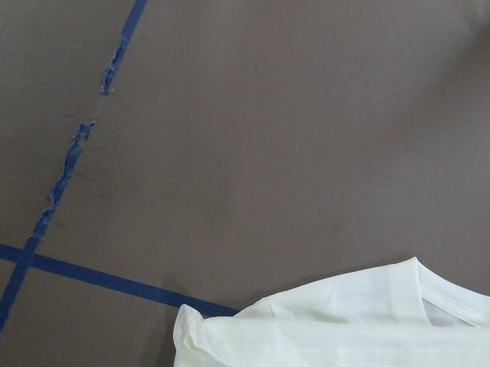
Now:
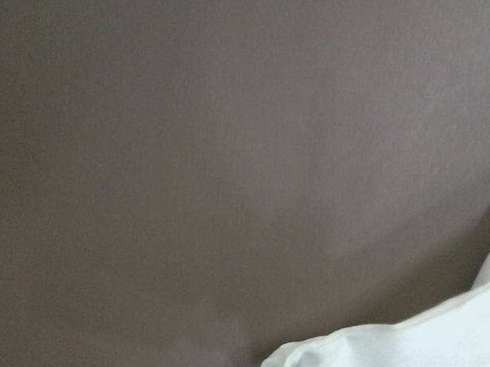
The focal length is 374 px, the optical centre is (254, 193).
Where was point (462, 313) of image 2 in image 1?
out of view
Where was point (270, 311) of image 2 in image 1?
out of view
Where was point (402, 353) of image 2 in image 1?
out of view
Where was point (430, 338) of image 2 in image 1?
out of view
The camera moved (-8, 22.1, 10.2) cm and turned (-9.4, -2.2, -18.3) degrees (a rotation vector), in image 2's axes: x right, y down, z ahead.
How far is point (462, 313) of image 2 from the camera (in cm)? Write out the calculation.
Same point in image 1: out of view, so can't triangulate
Depth by eye ≈ 19.3 cm
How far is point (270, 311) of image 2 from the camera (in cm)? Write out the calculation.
Same point in image 1: out of view, so can't triangulate
Depth by eye ≈ 19.4 cm
